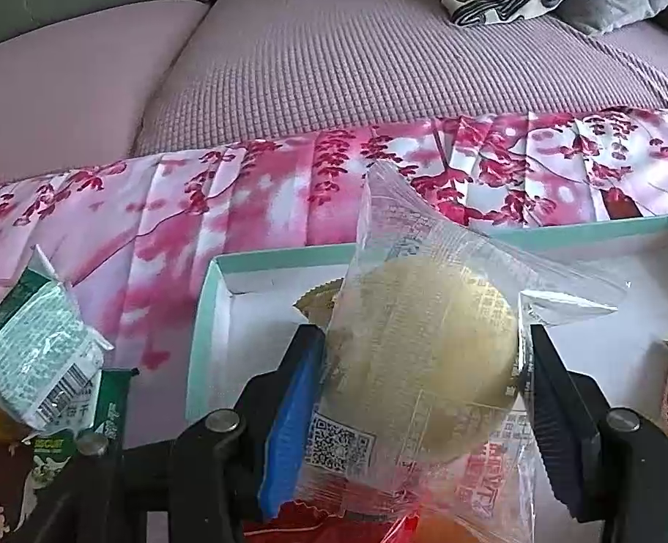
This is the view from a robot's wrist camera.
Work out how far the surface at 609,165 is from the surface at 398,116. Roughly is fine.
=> 7 in.
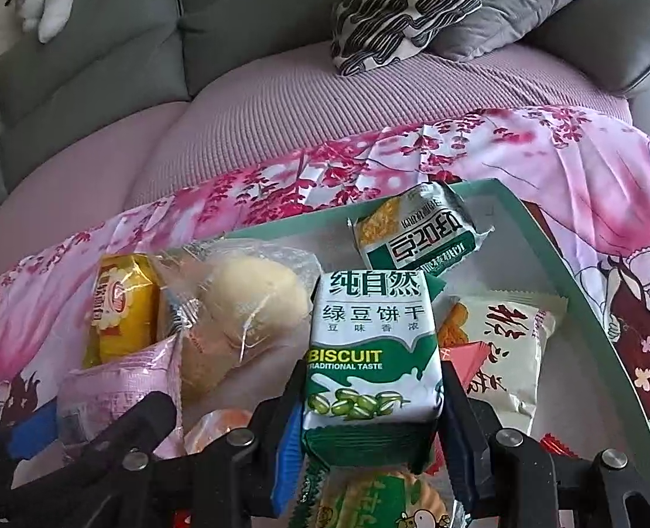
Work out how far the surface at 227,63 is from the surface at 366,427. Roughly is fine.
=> 37 in.
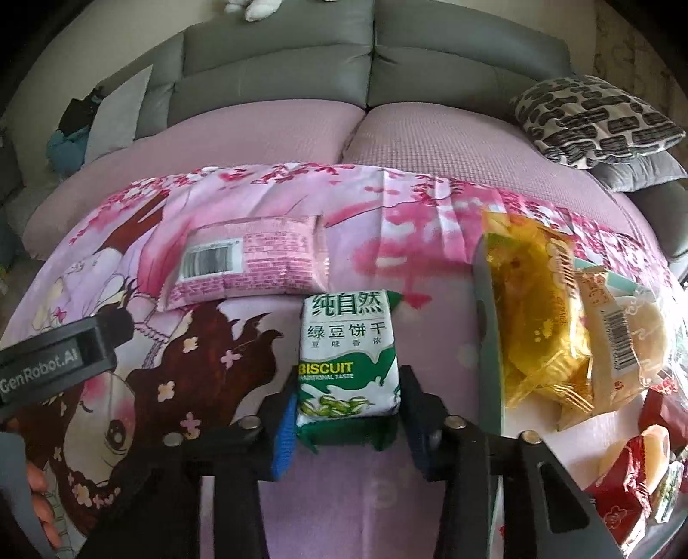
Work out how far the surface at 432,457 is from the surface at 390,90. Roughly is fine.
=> 35 in.
